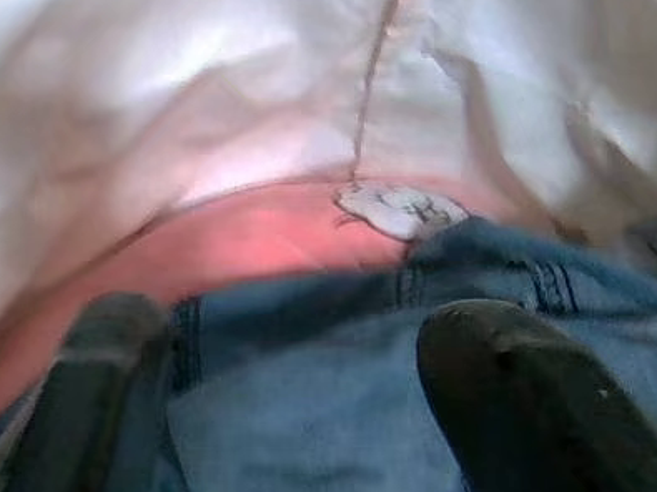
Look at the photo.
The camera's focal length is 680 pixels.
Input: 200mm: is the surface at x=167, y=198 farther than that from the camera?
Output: Yes
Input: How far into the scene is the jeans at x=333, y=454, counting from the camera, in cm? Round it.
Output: 20cm
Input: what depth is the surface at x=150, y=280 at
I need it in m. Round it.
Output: 0.31m
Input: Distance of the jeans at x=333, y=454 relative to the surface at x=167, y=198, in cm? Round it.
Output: 19cm
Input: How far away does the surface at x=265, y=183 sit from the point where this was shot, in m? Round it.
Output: 0.36m
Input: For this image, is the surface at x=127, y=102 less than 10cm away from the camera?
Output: No
